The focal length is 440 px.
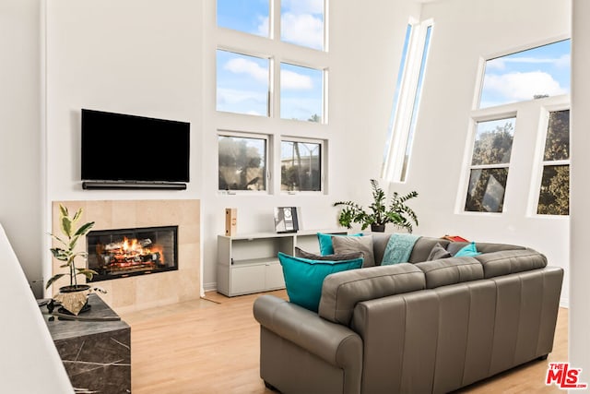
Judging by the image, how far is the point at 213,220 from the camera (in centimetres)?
547

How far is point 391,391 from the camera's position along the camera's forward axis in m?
2.37

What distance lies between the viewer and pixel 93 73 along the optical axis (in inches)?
172

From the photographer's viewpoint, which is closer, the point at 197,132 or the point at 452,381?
the point at 452,381

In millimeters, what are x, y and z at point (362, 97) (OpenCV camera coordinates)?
(1054, -1548, 6797)

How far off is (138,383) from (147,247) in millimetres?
2112

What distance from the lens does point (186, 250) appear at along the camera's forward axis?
5.03 m

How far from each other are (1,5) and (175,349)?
3618 millimetres

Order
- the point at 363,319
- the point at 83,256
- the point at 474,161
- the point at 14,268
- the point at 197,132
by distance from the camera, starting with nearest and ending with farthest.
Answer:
the point at 14,268 < the point at 363,319 < the point at 83,256 < the point at 197,132 < the point at 474,161

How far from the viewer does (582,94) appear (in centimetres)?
103

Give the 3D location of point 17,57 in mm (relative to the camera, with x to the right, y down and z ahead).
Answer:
(-2695, -1350, 4238)

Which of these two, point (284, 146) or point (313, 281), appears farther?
point (284, 146)

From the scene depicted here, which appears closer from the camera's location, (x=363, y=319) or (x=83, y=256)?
(x=363, y=319)

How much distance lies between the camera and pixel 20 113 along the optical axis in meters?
4.26

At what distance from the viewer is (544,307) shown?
10.8 ft

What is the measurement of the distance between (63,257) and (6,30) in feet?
9.08

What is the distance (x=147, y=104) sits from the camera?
475 centimetres

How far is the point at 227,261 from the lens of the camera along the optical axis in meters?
5.27

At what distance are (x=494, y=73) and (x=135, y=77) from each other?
467 centimetres

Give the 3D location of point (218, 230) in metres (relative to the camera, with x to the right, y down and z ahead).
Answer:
(-0.97, 0.42, 5.51)

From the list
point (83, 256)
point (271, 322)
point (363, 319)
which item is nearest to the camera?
point (363, 319)

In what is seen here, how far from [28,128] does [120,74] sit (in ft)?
3.41

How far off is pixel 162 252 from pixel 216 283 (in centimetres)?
89
